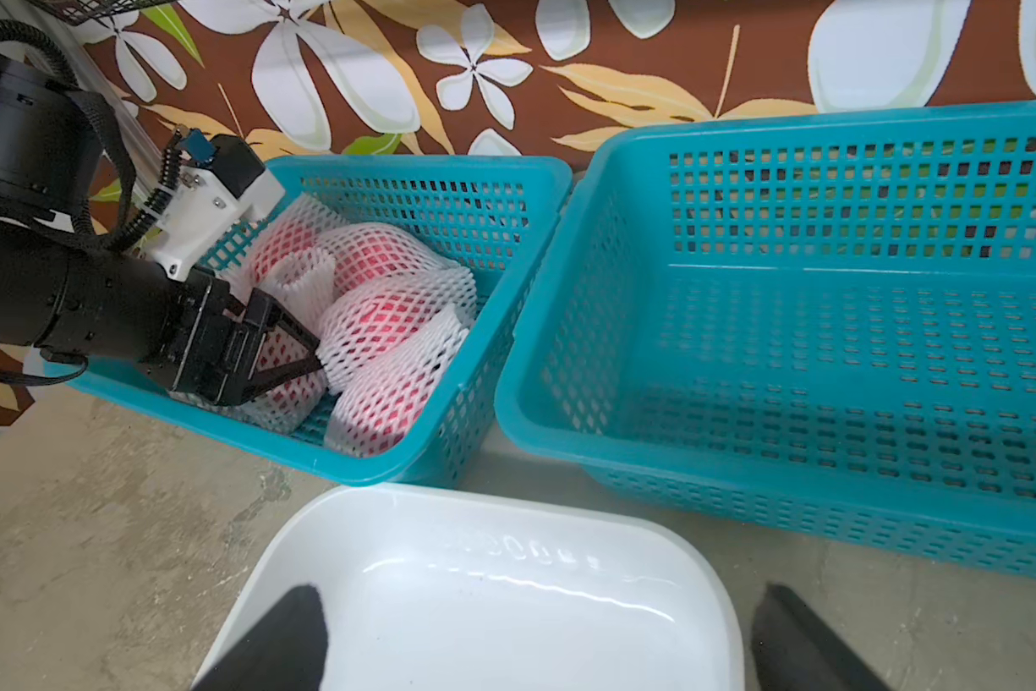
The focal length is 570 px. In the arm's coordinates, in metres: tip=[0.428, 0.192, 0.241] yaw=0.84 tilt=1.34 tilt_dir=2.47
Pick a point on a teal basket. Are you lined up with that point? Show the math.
Teal basket: pixel (975, 336)
Where the gripper would land if it went straight down: below the picture
Gap right in the picture ≈ 0.227 m
Gap up in the picture ≈ 0.219 m
Picture right, in the arm's axes = (cos(yaw), sin(yaw)) = (cos(0.84), sin(0.84)) = (0.667, 0.745)
Picture up, in the arm's axes = (-sin(yaw), cos(yaw)) = (-0.745, 0.667)
Move = gap right × picture right + gap up × picture up = 0.227 × (0.667, 0.745) + 0.219 × (-0.745, 0.667) = (-0.012, 0.315) m
New position = tip + move = (0.428, 0.192) + (-0.012, 0.315) = (0.416, 0.507) m
Distance to move = √((-0.012)² + 0.315²) = 0.315 m
Lined up (within 0.02 m)? 0.315 ≥ 0.02, so no
